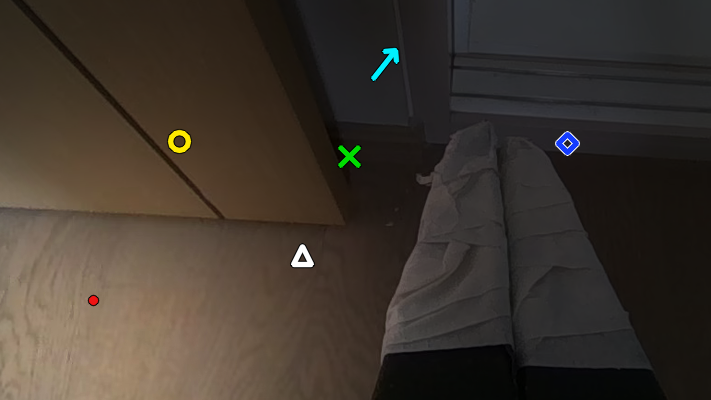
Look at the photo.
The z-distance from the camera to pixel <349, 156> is seven hundred ninety-eight millimetres.
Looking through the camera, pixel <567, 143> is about seven hundred fifty-six millimetres away.
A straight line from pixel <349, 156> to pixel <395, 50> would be two hundred twenty-one millimetres long.
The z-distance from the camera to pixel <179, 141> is five hundred sixty-nine millimetres.
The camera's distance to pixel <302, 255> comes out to seven hundred fifty-two millimetres.
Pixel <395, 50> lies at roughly six hundred four millimetres from the camera.
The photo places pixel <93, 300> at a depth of seven hundred sixty-six millimetres.
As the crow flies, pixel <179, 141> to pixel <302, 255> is two hundred forty millimetres.
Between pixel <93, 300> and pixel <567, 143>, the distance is six hundred sixteen millimetres.
